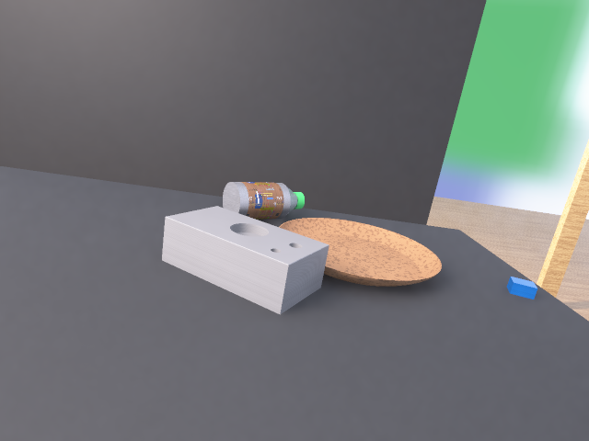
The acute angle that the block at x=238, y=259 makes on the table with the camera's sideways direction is 31 deg.
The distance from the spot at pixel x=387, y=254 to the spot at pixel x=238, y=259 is 27.2 cm.
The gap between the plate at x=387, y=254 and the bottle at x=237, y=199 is 4.4 cm.
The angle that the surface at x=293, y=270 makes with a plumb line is 0 deg.
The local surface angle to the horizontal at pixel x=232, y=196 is 90 deg.
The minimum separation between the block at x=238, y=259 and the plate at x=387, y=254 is 0.5 cm.
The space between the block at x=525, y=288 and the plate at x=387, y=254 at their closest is 9.8 cm.
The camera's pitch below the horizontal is 16 deg.
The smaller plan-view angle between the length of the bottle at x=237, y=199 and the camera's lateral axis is 35 deg.
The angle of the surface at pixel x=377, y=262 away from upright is 90 deg.
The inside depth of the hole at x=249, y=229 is 1.1 cm.
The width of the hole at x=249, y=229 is 4.4 cm.
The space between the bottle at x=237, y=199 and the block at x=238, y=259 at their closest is 9.4 cm.
